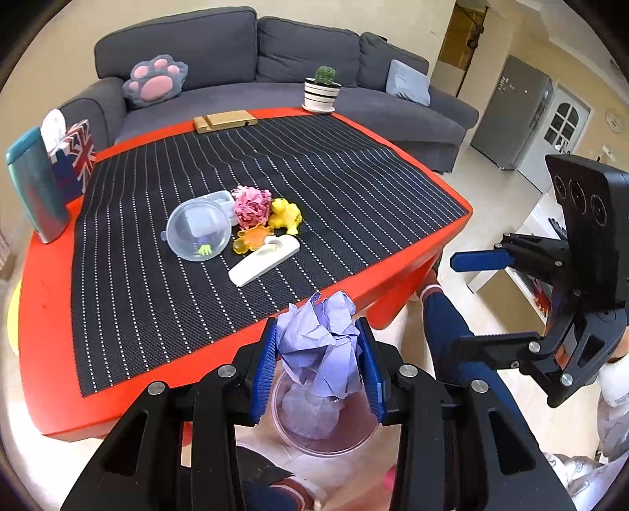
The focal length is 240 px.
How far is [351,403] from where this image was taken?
50.9cm

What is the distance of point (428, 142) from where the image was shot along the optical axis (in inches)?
48.88

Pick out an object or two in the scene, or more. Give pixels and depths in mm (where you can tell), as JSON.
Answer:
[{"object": "crumpled purple paper", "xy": [319, 350], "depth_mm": 96}, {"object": "red table", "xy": [43, 322]}, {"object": "clear plastic cup", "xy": [197, 230]}]

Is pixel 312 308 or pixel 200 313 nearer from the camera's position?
pixel 312 308

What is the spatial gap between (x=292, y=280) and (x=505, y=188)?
2.845 meters

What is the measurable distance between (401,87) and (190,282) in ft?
5.556

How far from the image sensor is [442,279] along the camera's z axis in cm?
91.8

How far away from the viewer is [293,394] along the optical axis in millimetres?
538

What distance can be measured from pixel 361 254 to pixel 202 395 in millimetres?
213

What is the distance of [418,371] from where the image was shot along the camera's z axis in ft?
0.247

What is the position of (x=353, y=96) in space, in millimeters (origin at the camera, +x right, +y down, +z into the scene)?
(171, -797, 925)

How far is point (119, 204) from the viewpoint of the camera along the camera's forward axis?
8.93 inches

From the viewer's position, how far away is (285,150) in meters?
0.373

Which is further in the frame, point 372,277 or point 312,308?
point 372,277

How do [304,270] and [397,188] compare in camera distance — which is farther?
[397,188]

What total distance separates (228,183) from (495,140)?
368.5 cm

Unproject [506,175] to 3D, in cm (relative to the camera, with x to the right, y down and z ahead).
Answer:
(253.1, -121.4, 233.2)

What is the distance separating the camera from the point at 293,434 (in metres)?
0.463
